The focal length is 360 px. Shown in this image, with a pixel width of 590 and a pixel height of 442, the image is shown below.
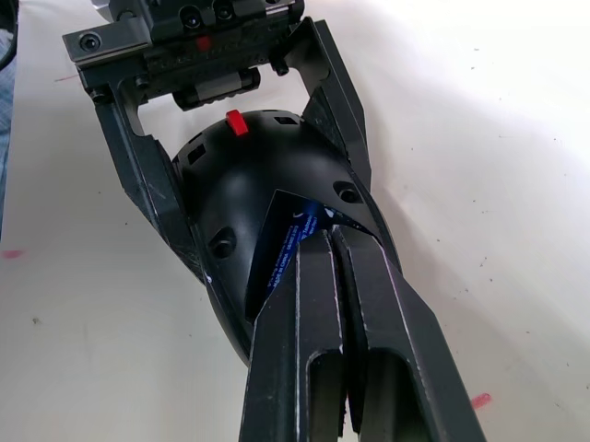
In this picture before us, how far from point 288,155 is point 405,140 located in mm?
62

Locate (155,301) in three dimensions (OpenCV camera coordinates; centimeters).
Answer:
(-4.7, 2.8, 12.0)

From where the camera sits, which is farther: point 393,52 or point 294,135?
point 393,52

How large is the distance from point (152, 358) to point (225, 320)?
32mm

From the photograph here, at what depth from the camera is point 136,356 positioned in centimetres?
11.1

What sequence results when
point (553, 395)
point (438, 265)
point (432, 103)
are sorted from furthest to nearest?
1. point (432, 103)
2. point (438, 265)
3. point (553, 395)

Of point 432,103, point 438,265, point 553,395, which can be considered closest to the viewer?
point 553,395

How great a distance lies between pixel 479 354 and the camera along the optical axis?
0.341 feet

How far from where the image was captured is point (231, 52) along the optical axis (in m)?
0.129

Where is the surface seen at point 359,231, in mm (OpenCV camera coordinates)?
(17, 4, 95)

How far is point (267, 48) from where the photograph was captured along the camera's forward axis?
13.5 centimetres

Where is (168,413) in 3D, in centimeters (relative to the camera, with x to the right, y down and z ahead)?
(-3.6, 5.6, 10.1)

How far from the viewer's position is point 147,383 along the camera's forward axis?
106 millimetres

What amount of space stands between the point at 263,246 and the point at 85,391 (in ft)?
0.232

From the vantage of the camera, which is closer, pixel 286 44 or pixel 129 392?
pixel 129 392

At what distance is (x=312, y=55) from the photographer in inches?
5.13

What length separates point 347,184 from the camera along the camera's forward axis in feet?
0.364

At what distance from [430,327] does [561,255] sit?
0.085 meters

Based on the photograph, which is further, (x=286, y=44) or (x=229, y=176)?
(x=286, y=44)

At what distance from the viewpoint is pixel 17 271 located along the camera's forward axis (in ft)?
0.431

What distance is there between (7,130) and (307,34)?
0.511 feet

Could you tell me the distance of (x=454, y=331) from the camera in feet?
0.355

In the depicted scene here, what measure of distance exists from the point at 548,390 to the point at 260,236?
8.9 centimetres
